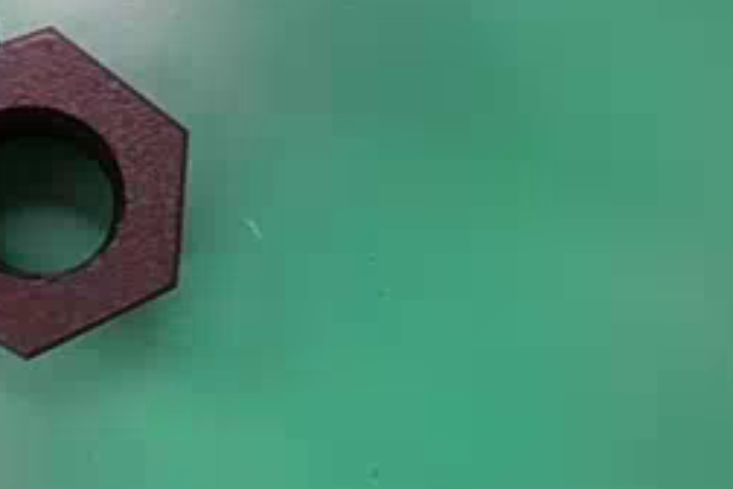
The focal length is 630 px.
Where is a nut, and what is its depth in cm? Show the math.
Location: (33, 80)
Opposite edges: (17, 350), (37, 33)
Size in the image = √((37 - 17)² + (350 - 33)²) = 318 px
Actual size ≈ 9.2 cm
Distance = focal length · actual size / size in the image = 630 · 9.2 / 318 = 18.2 cm
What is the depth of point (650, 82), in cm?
33.0
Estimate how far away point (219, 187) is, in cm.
25.3
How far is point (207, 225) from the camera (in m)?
0.253
